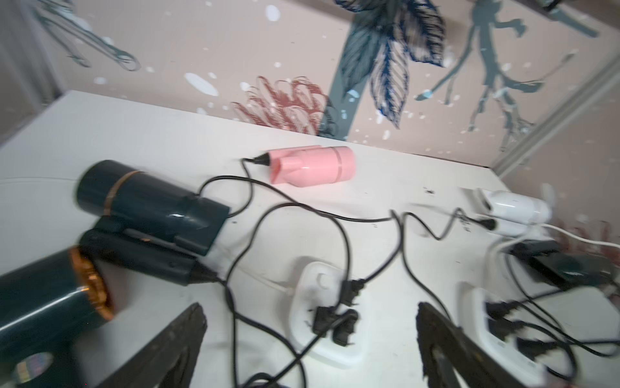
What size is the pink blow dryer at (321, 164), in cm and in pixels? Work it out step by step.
Actual size ≈ 16.0 cm
Opposite edges: (270, 170), (354, 161)
Size in pixels = √((354 - 270)² + (170 - 161)²) = 84 px
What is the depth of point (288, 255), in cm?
32.4
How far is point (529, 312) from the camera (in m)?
0.39
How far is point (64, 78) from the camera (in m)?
0.42
